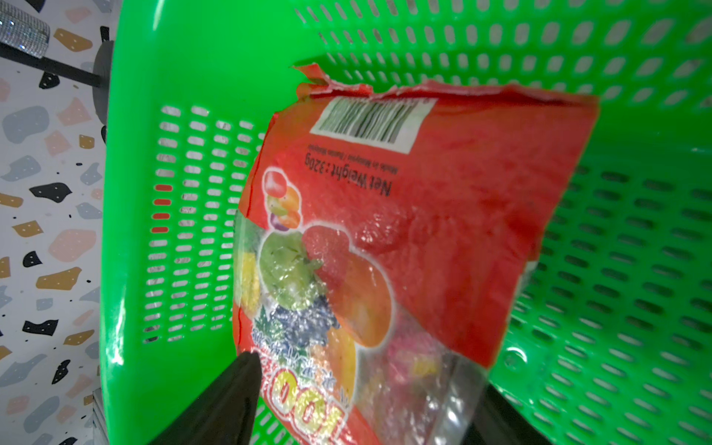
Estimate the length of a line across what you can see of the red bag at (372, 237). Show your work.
True span: about 11.6 cm
Edge pixels: (246, 185), (513, 297)
Span in pixels = sqrt((513 - 246)^2 + (297 - 185)^2) = 290 px
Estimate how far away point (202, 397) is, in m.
0.07
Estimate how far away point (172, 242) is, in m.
0.14
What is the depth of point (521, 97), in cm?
7.4
